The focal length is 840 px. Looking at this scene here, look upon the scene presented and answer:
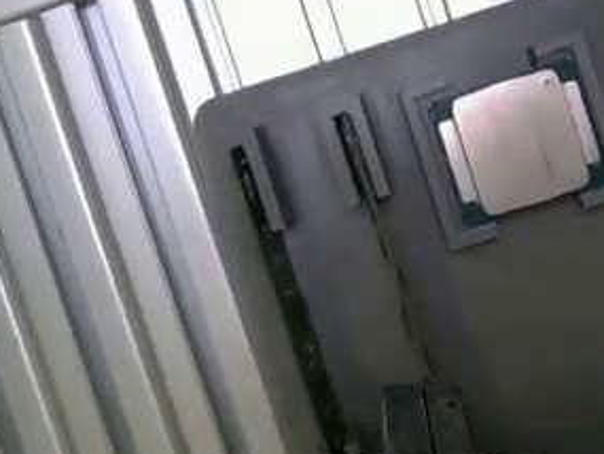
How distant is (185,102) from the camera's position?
0.999 ft

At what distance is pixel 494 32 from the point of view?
0.930 feet

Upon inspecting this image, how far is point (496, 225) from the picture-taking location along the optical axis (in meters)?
0.290

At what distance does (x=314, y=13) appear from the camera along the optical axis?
0.298m

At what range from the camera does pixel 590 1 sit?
10.99 inches

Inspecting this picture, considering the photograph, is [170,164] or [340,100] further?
[170,164]

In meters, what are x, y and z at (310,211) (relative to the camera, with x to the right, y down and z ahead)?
(0.003, -0.006, 0.297)

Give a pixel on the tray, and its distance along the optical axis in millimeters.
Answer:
(573, 336), 293 millimeters

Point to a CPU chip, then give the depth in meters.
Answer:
[516, 136], 0.273 meters

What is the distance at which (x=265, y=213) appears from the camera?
0.905ft

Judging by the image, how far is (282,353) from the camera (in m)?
0.307

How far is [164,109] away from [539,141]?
134mm

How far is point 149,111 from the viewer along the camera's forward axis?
0.307 meters

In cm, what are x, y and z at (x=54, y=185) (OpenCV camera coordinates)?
(-9.1, -1.6, 31.3)

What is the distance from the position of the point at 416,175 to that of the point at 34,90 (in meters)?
0.143

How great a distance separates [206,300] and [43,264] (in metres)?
0.062

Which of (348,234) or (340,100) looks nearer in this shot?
(340,100)

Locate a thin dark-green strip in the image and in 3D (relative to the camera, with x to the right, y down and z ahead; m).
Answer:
(289, 304), at (-0.004, 0.027, 0.299)

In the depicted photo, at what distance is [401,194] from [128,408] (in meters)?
0.129
